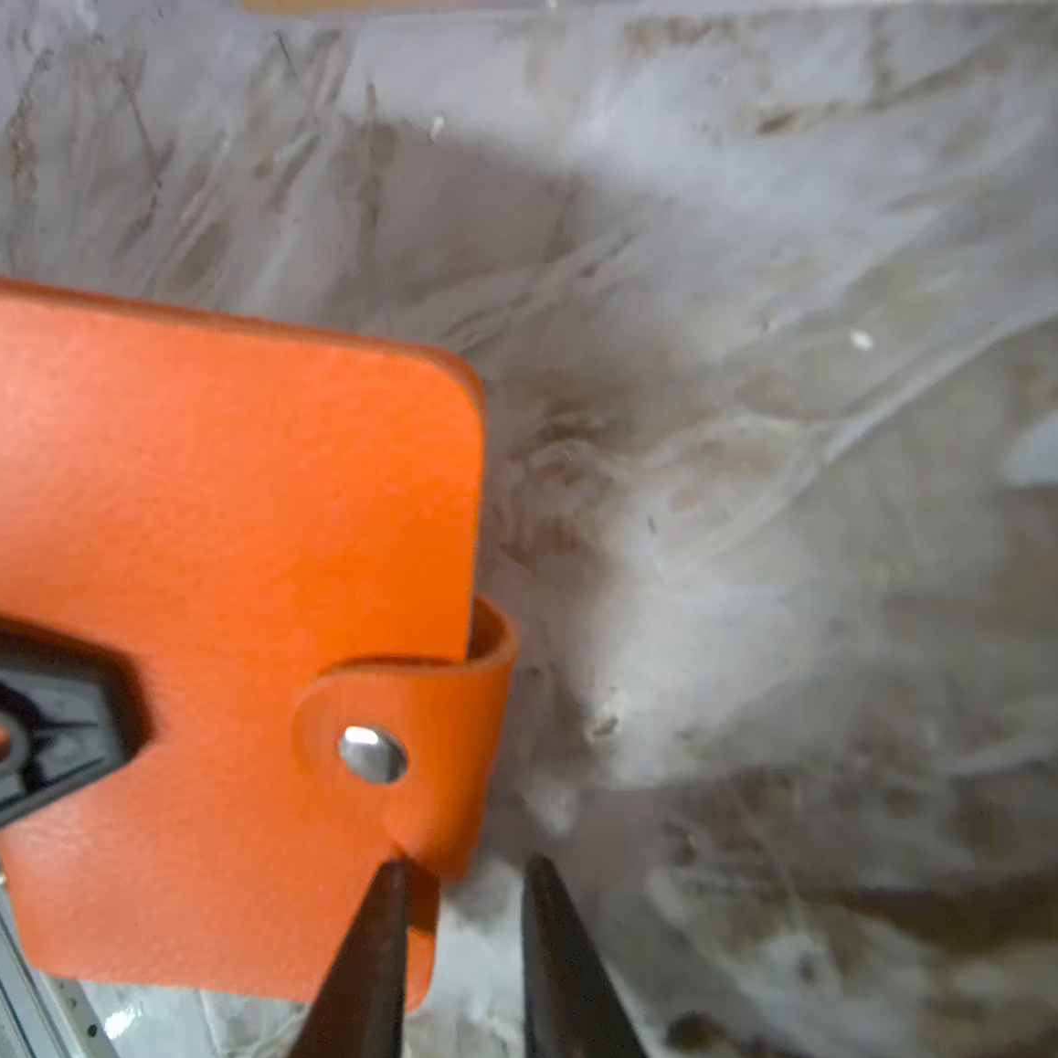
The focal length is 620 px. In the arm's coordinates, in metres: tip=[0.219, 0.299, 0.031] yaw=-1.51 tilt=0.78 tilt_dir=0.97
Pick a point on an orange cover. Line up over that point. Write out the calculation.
Orange cover: at (206, 485)
Spot straight below the gripper: (460, 894)
Error right in the picture ≈ -0.013 m
Error up in the picture ≈ 0.058 m
Picture right, in the arm's axes = (cos(yaw), sin(yaw)) = (cos(-1.51), sin(-1.51)) = (0.061, -0.998)
Picture up, in the arm's axes = (-sin(yaw), cos(yaw)) = (0.998, 0.061)
Move = error right · picture right + error up · picture up = -0.013 · (0.061, -0.998) + 0.058 · (0.998, 0.061) = (0.057, 0.017) m
Target = tip + move = (0.219, 0.299) + (0.057, 0.017) = (0.276, 0.316) m
Length of the move = √(0.057² + 0.017²) = 0.059 m
Lined up already (within 0.02 m)? 0.059 ≥ 0.02, so no
